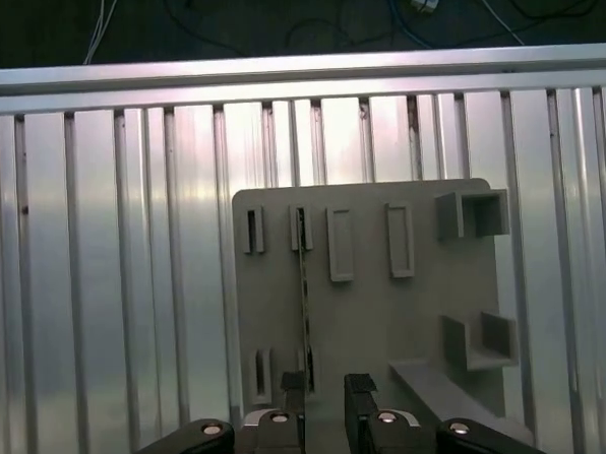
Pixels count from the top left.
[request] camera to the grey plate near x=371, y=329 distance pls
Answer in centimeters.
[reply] Depth: 31.5 cm.
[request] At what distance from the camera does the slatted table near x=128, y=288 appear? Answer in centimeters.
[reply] Its depth is about 31.7 cm.
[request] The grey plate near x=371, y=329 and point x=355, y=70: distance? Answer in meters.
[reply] approx 0.210 m
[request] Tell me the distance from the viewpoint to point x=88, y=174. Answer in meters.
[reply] It's about 0.319 m away.
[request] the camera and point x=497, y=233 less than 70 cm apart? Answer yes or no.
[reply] yes
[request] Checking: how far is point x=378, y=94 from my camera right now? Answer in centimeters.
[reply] I'd estimate 33.4 cm.
